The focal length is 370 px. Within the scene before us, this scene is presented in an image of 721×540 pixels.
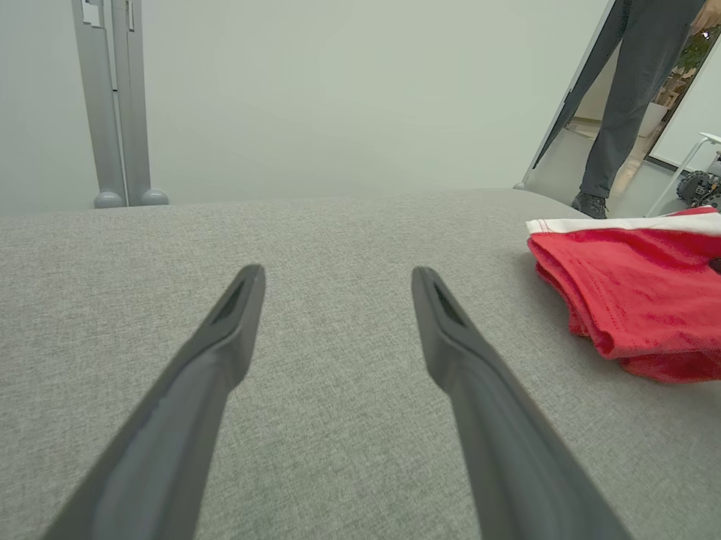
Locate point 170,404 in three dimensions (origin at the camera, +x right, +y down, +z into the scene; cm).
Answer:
(-3.3, 2.3, 6.1)

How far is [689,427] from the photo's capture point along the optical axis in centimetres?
23.6

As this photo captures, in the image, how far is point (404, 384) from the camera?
19.8cm

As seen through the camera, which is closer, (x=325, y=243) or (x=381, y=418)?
(x=381, y=418)

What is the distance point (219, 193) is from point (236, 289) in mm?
590

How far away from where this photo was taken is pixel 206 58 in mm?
494

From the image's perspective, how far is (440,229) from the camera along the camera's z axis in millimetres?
378

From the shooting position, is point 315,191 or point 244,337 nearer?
point 244,337

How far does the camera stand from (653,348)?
22.7 centimetres

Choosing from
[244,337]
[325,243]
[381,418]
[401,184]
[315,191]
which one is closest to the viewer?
[244,337]

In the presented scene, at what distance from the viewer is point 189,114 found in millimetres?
525

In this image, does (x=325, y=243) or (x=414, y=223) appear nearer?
(x=325, y=243)

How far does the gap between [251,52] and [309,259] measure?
1.379ft

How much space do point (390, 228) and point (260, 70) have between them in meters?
0.375

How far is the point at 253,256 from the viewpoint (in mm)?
260

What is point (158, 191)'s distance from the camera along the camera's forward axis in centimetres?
56.6

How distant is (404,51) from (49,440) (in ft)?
2.377

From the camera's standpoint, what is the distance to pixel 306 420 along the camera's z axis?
0.547 feet

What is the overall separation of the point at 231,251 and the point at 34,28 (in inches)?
16.57

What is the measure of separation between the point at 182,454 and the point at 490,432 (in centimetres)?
5.2

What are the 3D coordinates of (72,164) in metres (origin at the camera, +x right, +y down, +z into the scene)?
(-0.414, -0.152, 0.480)

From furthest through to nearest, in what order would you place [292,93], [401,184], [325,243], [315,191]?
[401,184], [315,191], [292,93], [325,243]

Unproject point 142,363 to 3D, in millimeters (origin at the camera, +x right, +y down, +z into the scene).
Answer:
(-104, 45, 166)
